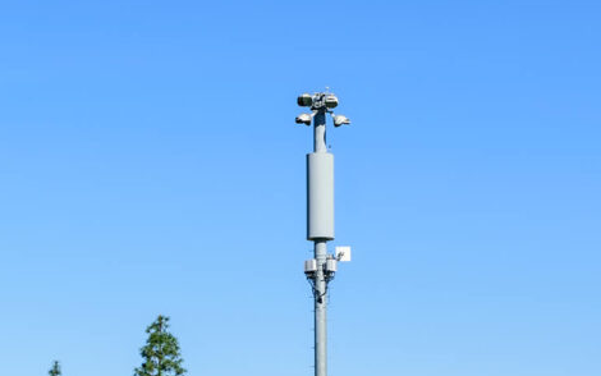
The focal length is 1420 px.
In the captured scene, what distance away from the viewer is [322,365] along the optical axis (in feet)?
149

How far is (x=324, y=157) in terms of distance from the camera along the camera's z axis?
1874 inches

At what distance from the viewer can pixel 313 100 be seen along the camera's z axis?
47.3 metres

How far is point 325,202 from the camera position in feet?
156
